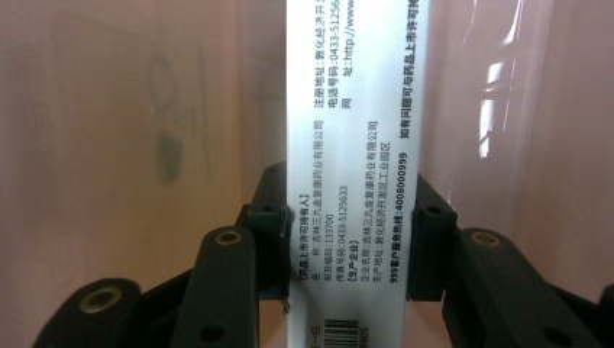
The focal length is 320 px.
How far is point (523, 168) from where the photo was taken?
15.4 cm

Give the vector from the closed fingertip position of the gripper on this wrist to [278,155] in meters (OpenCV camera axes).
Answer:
(-0.023, -0.016, 0.053)

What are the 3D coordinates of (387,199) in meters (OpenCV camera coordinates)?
(0.020, 0.006, 0.080)

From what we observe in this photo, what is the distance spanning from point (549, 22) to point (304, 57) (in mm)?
132

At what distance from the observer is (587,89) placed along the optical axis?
0.468ft

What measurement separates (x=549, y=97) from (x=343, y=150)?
0.417 feet

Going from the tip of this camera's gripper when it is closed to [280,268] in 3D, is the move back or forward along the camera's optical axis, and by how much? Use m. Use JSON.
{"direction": "back", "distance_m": 0.030}

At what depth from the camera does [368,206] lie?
0.081 m

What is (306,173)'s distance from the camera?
0.079 m

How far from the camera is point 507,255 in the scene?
68 mm

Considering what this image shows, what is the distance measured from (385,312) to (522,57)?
13.2cm

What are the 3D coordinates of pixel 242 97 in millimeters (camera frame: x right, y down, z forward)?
(-32, -38, 159)

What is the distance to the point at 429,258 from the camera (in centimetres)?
8.0

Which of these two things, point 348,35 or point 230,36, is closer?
point 348,35

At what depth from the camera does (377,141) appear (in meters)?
0.077

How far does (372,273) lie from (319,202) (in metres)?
0.024

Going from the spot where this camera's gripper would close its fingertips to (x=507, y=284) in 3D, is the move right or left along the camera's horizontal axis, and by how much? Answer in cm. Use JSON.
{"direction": "right", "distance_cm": 3.0}

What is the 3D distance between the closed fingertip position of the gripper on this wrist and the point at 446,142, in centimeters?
7.7

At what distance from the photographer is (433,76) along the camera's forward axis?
5.85 inches

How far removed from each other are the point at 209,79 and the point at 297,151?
0.331ft

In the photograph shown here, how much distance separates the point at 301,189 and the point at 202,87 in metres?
0.105

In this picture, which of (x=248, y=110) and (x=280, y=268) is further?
(x=248, y=110)

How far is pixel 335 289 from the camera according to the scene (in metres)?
0.085

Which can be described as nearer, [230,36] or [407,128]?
[407,128]

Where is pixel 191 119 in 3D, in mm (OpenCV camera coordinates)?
(-59, -28, 162)
